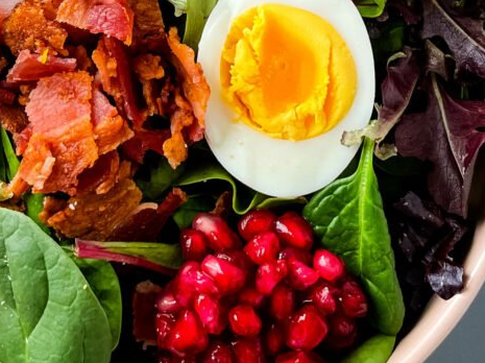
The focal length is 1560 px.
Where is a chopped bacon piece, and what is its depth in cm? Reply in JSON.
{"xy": [57, 134], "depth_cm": 36.6}
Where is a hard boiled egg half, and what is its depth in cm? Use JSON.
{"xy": [286, 78], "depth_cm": 38.0}
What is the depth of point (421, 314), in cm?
38.2
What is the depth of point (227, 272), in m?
0.36
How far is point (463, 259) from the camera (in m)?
0.38
